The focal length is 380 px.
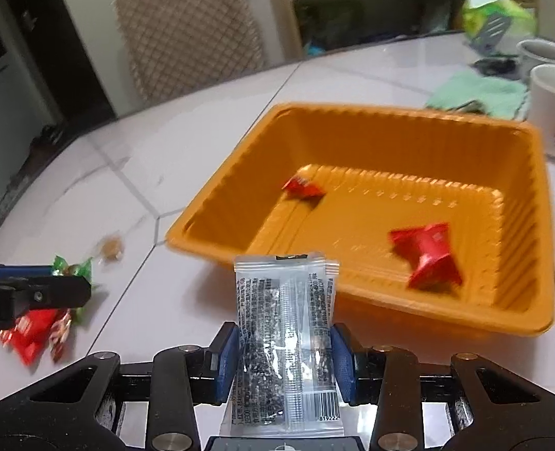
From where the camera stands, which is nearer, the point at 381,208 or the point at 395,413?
the point at 395,413

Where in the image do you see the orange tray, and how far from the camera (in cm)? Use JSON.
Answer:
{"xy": [543, 213], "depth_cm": 21.8}

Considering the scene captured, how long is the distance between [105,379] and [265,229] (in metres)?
0.292

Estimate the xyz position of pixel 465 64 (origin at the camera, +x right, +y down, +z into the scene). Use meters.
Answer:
(0.306, -0.268, 0.539)

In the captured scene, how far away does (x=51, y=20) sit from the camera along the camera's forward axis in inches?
91.60

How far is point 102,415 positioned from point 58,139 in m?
3.204

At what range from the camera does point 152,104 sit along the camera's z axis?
0.680m

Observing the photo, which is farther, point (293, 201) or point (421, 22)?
point (421, 22)

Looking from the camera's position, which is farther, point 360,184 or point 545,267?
point 360,184

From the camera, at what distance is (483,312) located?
0.184 metres

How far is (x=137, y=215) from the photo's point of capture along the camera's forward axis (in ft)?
1.430

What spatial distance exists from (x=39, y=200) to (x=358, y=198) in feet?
1.644

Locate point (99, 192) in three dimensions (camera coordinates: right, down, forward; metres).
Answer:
(-0.250, -0.048, 0.500)

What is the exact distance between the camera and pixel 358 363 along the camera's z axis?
9.6cm

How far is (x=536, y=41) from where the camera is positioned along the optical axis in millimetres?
414

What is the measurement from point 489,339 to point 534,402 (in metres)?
0.206

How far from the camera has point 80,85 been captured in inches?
107.08

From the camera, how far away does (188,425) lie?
0.201ft
